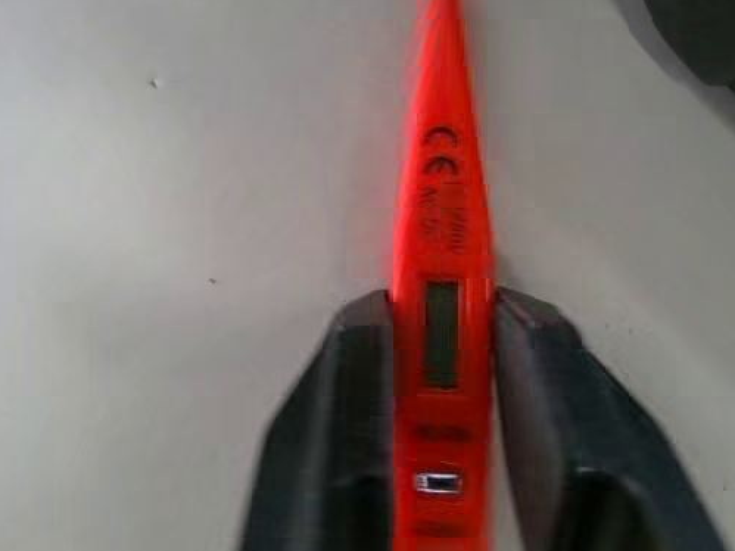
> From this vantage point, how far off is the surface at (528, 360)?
That's 7.6 cm.
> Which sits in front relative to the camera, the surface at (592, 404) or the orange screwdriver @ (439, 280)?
The surface at (592, 404).
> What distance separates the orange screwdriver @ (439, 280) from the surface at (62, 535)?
I'd say 8.8 cm.
